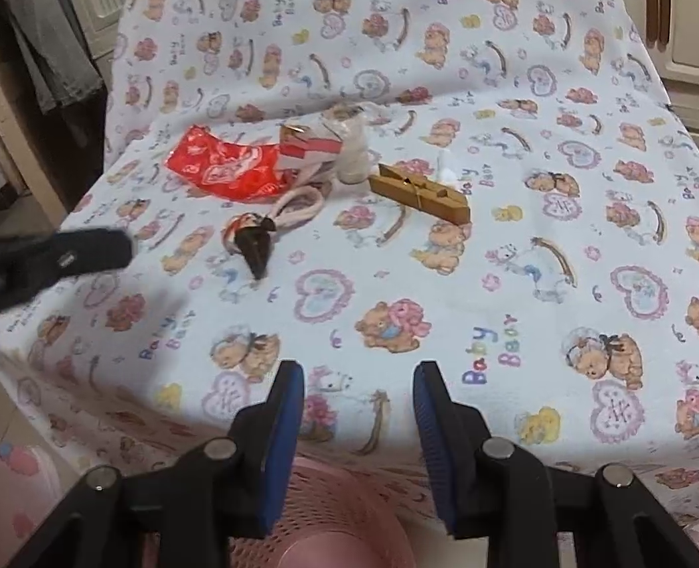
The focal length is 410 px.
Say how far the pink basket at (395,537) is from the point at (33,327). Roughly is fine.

The distance is about 333 millimetres.

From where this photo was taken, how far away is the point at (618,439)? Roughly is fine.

It's 125 millimetres away.

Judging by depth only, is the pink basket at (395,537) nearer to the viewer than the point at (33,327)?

No

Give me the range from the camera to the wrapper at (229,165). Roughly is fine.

That's 309 millimetres.

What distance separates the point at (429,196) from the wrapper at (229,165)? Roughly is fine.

Close to 171 millimetres.

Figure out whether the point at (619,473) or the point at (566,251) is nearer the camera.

I'd say the point at (619,473).

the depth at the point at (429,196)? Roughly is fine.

The camera is 227 millimetres from the point at (429,196).

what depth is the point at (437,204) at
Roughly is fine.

The point at (437,204) sits about 225 millimetres away.

